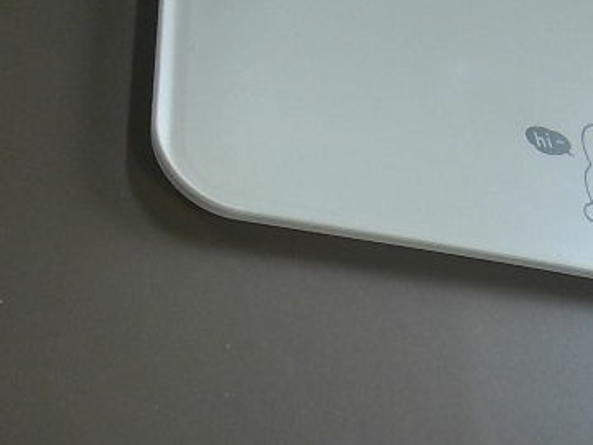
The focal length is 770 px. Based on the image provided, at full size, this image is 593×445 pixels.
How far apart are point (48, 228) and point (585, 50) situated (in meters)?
0.32

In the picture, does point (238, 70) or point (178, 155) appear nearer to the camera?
point (178, 155)

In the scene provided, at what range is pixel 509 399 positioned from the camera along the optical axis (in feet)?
1.04

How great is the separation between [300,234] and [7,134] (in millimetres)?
117

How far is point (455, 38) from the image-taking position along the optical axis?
403mm

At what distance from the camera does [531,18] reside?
43.7cm

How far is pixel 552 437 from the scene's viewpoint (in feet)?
1.04

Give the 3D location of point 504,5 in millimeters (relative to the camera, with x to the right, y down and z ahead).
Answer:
(115, -119, 432)

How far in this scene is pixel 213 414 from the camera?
0.866 ft

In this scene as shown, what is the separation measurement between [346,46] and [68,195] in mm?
156

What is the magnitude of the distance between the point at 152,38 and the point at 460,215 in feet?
0.51

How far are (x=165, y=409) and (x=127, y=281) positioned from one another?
48 millimetres

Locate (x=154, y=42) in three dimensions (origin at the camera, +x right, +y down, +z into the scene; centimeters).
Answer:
(-5.9, -7.5, 32.6)

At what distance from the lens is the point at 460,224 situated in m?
0.35

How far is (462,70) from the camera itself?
15.52 inches

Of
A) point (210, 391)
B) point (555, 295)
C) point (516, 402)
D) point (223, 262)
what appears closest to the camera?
point (210, 391)

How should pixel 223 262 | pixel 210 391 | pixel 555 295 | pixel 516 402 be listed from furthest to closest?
pixel 555 295, pixel 516 402, pixel 223 262, pixel 210 391

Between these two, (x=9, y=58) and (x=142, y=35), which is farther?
(x=142, y=35)

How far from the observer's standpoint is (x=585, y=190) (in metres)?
0.39

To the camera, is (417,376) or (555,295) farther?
(555,295)

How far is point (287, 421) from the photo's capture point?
27.4 cm

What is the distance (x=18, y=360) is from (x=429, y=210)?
0.607ft

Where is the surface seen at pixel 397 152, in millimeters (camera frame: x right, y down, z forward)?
(46, -32, 352)
